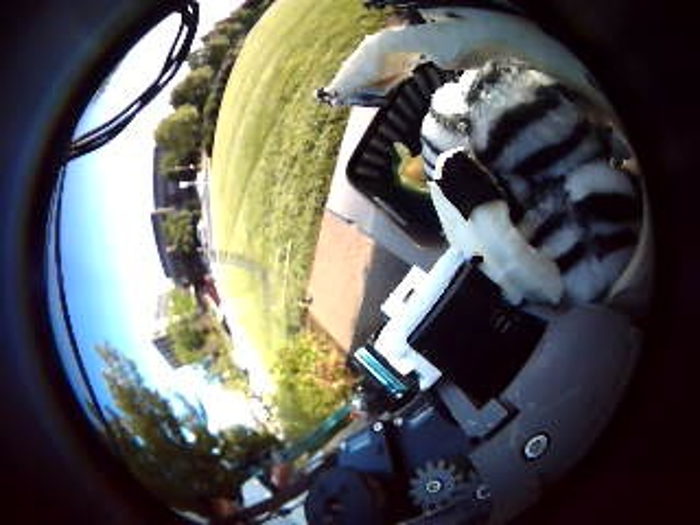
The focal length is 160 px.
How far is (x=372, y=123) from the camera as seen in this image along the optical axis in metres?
0.311

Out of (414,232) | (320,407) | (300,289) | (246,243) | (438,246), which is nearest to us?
(438,246)

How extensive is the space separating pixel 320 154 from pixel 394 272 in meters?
1.197

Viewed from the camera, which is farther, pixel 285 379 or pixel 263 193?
pixel 263 193

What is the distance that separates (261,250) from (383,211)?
304.8 cm

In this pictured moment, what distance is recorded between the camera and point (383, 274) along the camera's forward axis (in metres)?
1.207

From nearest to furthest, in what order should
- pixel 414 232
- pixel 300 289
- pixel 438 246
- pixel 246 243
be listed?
pixel 438 246, pixel 414 232, pixel 300 289, pixel 246 243

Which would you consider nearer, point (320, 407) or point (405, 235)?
point (405, 235)

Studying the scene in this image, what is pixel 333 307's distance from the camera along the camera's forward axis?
1.735 m

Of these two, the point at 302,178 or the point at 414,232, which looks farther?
the point at 302,178

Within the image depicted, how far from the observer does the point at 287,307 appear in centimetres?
257.6

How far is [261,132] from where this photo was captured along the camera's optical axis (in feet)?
6.889

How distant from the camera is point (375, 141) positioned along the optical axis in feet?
1.166

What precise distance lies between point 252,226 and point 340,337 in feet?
8.816

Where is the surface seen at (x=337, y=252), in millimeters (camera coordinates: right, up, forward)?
(-100, 53, 1490)

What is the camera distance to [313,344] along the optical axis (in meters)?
1.995

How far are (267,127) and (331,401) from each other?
368.9cm

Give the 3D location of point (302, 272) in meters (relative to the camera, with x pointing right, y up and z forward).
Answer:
(-0.557, -0.168, 1.965)

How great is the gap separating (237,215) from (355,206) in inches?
171.21

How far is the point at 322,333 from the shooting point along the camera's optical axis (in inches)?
79.95

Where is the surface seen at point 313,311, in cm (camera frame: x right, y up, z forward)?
(-44.9, -68.1, 204.4)

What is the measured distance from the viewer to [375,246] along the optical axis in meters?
1.202

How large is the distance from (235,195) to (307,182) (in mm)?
3321
